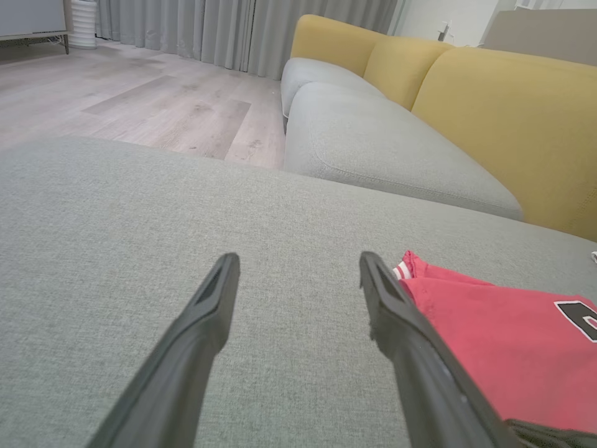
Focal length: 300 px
Depth reading at the spot at <10, 129>?
a) 80.2 centimetres
b) 114.9 centimetres
b
Is the spot at <296, 267> more distant from the camera than 18 centimetres?
a) Yes
b) No
a
Of the two, the spot at <161, 366> and the spot at <91, 68>, which one is farther back?
a) the spot at <91, 68>
b) the spot at <161, 366>
a
